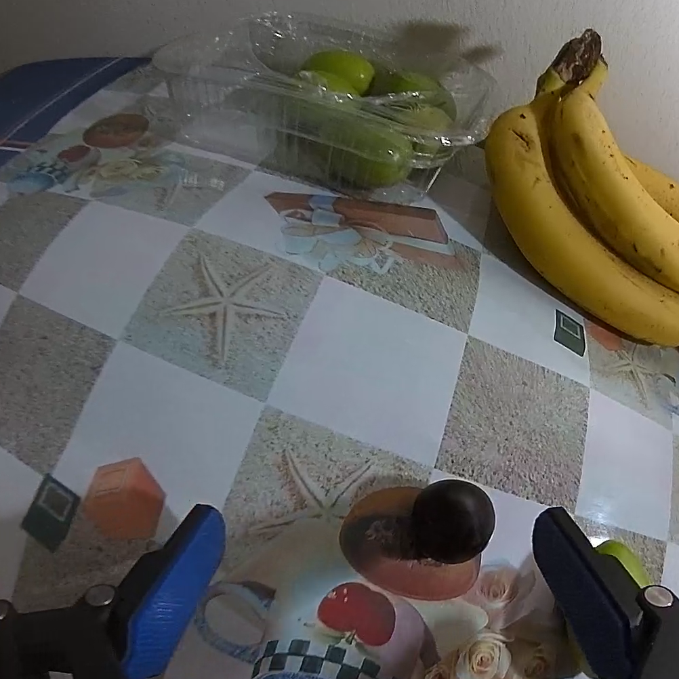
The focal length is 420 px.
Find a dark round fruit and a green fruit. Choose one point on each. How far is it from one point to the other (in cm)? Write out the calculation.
Dark round fruit: pixel (454, 511), depth: about 12.6 cm
Green fruit: pixel (352, 68), depth: about 21.4 cm
Difference in the image plane: about 25.5 cm
Depth difference = 21.4 - 12.6 = 8.8 cm
Total distance = sqrt(difference in the image plane^2 + depth difference^2) = sqrt(25.5^2 + 8.8^2) = 27.0 cm
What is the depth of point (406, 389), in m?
0.163
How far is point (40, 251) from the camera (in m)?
0.145
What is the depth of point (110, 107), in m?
0.204
